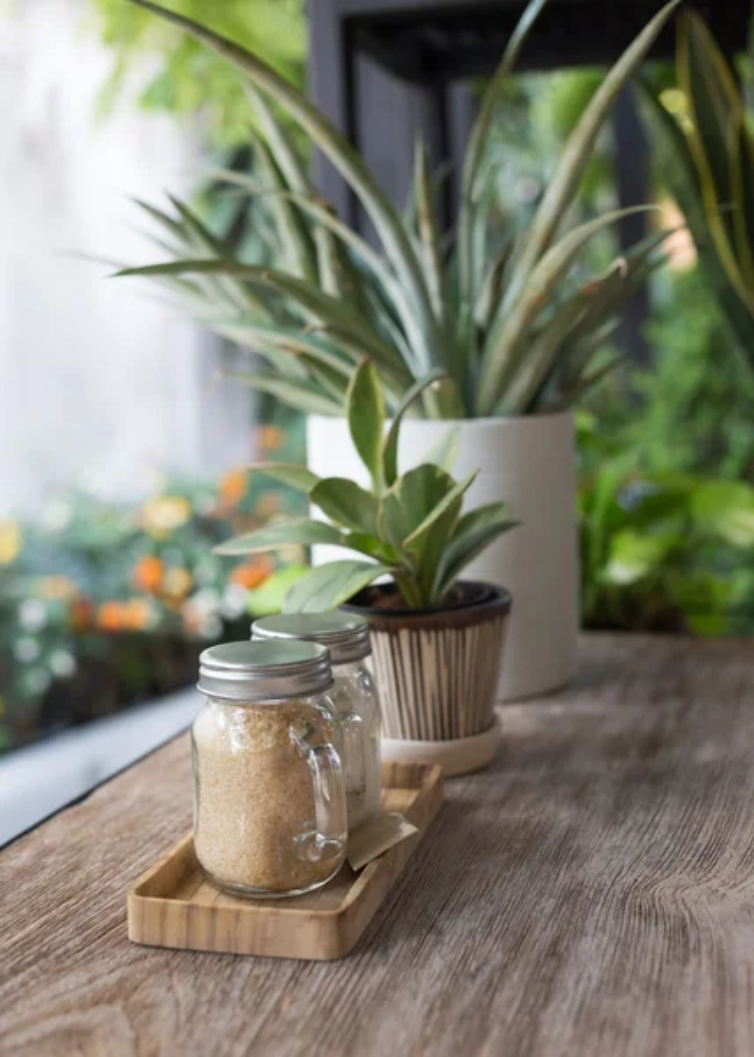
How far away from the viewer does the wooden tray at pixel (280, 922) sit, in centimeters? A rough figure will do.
approx. 71 cm
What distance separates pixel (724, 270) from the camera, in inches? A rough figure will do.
approx. 49 in
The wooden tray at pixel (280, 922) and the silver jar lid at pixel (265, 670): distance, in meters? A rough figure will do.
approx. 0.10 m
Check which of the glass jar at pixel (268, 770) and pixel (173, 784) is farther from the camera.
pixel (173, 784)
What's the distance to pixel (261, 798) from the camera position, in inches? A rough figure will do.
approx. 29 in
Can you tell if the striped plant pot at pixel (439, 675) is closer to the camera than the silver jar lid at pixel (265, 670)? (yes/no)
no
